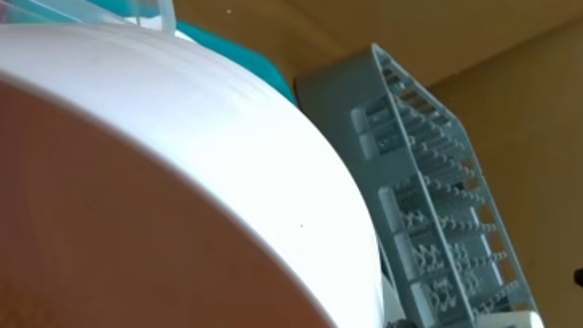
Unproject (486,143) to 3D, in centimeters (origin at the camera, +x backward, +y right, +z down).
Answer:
(-111.1, 43.5, -4.7)

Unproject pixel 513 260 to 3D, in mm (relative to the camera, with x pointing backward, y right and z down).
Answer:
(-915, 411, 179)

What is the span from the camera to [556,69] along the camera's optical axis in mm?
1052

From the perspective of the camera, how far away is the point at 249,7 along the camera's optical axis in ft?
1.927

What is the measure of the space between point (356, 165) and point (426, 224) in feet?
0.329

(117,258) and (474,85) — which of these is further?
(474,85)

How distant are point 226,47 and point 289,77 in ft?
0.458

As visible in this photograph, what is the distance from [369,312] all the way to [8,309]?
0.092 meters

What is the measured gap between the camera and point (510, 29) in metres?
0.944

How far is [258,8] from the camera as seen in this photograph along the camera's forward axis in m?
0.607

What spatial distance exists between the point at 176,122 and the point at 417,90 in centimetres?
61.0

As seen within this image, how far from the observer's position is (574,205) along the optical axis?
1.005 m

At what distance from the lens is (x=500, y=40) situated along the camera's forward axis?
97.5 cm

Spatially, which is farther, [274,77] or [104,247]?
[274,77]

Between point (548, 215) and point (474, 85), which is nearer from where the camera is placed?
point (548, 215)

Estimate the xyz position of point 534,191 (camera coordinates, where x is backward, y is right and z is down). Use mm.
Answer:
(-1048, 519, 59)

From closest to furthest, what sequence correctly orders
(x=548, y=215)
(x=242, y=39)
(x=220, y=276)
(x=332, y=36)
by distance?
(x=220, y=276), (x=242, y=39), (x=332, y=36), (x=548, y=215)

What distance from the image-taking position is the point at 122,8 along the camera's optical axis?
251 mm

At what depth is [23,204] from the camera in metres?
0.125

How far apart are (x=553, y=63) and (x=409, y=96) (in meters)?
0.592

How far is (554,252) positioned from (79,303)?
42.26 inches

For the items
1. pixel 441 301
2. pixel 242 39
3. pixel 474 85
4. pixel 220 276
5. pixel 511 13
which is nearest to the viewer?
pixel 220 276

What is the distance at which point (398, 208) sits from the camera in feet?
1.781
